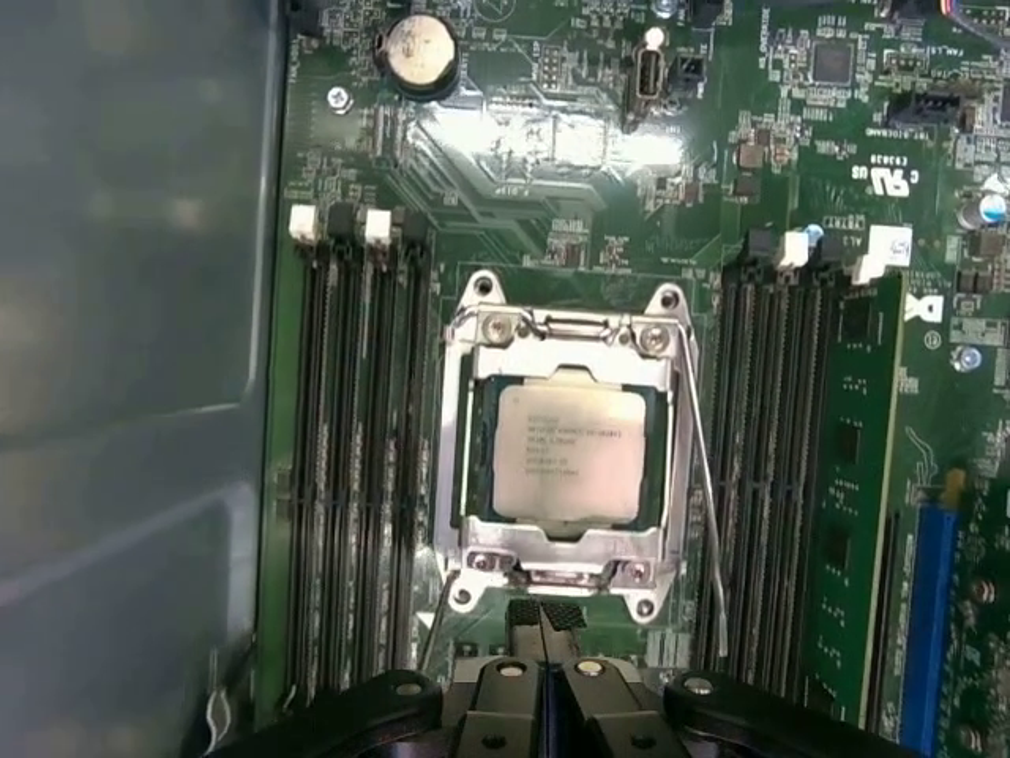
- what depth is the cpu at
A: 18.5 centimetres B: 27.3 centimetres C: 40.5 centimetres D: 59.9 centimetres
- A
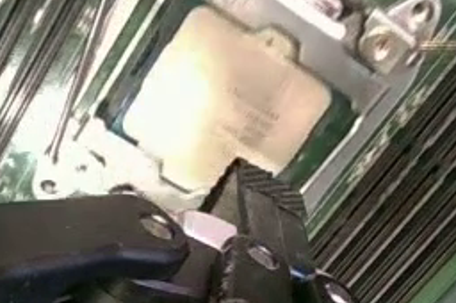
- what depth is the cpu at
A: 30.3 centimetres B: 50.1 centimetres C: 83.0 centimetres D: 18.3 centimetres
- D
